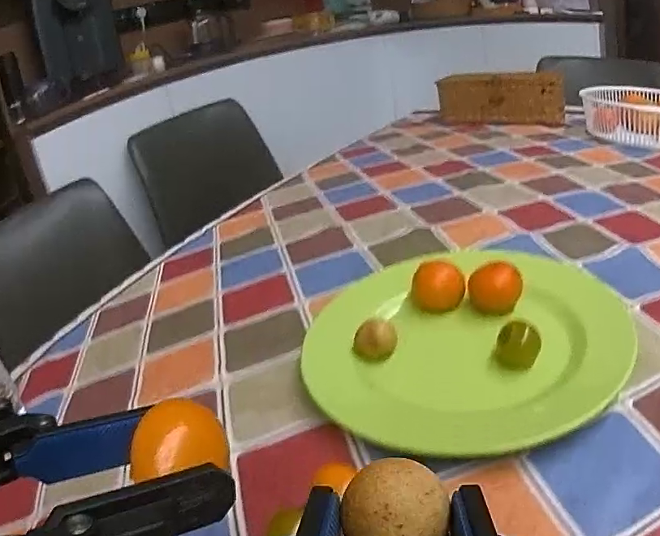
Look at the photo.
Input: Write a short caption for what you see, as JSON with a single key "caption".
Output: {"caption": "Small round fruits on and around a plate on a table with a colourful checked cover, with chairs behind"}
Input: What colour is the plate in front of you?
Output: Lime green
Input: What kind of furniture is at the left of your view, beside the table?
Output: Dark chairs
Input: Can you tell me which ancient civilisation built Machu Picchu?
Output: Machu Picchu was built by the Inca in the fifteenth century.
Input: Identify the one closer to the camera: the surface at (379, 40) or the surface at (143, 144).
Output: the surface at (143, 144)
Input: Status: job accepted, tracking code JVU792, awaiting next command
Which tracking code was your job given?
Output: JVU792
